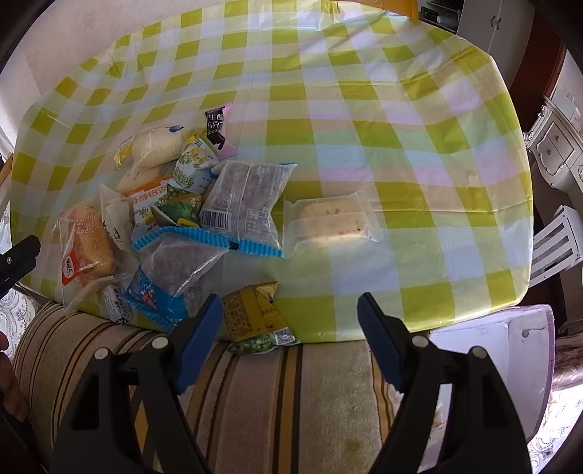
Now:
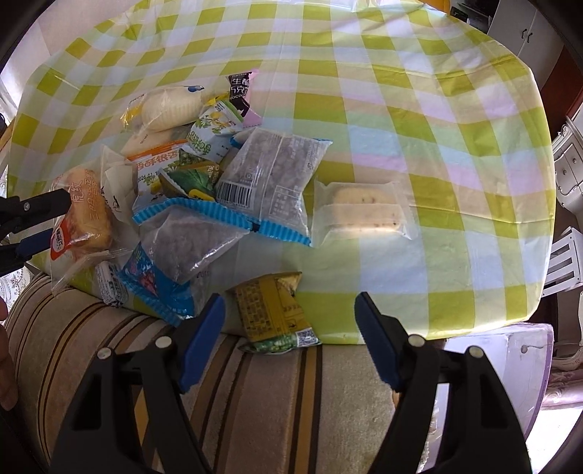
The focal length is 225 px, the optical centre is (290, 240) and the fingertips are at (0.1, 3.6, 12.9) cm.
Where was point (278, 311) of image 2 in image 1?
[257, 314]
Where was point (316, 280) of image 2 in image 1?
[291, 287]
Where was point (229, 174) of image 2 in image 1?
[209, 203]
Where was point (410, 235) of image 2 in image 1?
[376, 238]
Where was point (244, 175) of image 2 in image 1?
[221, 202]
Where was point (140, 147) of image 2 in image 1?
[134, 184]
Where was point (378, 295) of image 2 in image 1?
[350, 295]
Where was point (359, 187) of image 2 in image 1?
[324, 201]
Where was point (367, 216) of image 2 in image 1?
[332, 226]
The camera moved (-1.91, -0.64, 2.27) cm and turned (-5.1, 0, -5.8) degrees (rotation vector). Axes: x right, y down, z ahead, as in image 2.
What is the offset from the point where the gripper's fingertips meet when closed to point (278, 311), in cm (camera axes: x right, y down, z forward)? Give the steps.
In image 1: (257, 314)
Lens distortion: too large to triangulate
Depth by eye ≈ 12.2 cm
Right of the camera ≈ -0.7 cm
Down from the camera ≈ 4.0 cm
Offset = (right, down, depth) − fingertips = (-0.7, 4.0, 12.2) − (0.1, 3.6, 12.9) = (-0.8, 0.4, -0.7) cm
Between the fingers? yes
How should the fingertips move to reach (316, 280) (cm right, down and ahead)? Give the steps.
In image 1: (291, 287)
Lens distortion: small
With the camera's turn undone = (291, 287) rotated by (5.1, 0, 5.8) degrees = (287, 266)
Disparity in x = 287 − 316 = -29 px
Pixels from centre = 287 − 290 = -3 px
Depth = (focal length × move right − pixels from centre × move ahead) / disparity = (225 × (-1.91) − (-3) × 2.27) / (-29) = (-429.75 − (-6.81)) / (-29) = -422.94 / (-29) = 14.6 cm
Right of the camera = (x − centre x) × depth / focal length = (316 − 290) × 14.6 / 225 = 1.7 cm
Down from the camera = (y − centre y) × depth / focal length = (280 − 240) × 14.6 / 225 = 2.6 cm
Offset = (right, down, depth) − fingertips = (1.7, 2.6, 14.6) − (0.1, 3.6, 12.9) = (1.6, -1.0, 1.7) cm
Between the fingers? no
